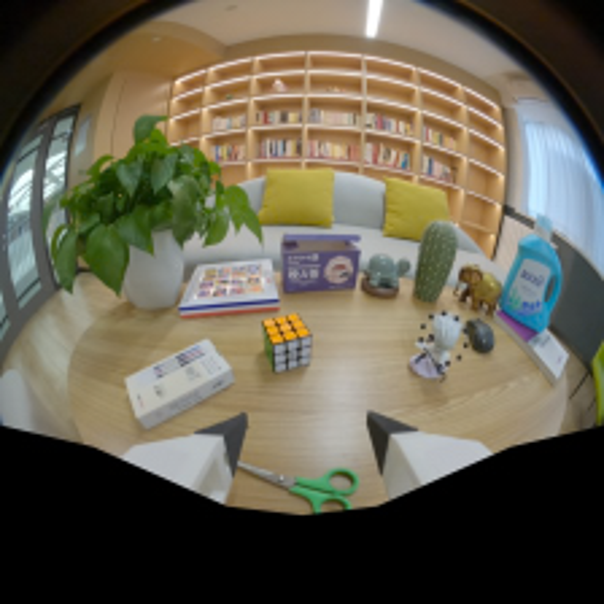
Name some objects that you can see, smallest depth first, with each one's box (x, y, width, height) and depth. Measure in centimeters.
white box: [383, 431, 108, 68], 6.6 cm
green scissors: [237, 461, 122, 51], 16.7 cm
potted green plant: [43, 116, 219, 191], 25.0 cm
white box: [124, 340, 111, 89], 25.6 cm
dalmatian dog figurine: [410, 310, 54, 70], 28.3 cm
rubik's cube: [262, 313, 51, 59], 28.6 cm
black computer mouse: [466, 318, 27, 35], 33.4 cm
green cactus: [413, 221, 43, 81], 40.8 cm
golden elephant figurine: [453, 264, 49, 51], 42.3 cm
book: [178, 259, 102, 59], 45.4 cm
purple box: [280, 235, 81, 59], 46.0 cm
yellow pillow: [383, 178, 67, 62], 109.7 cm
yellow pillow: [259, 170, 75, 57], 113.4 cm

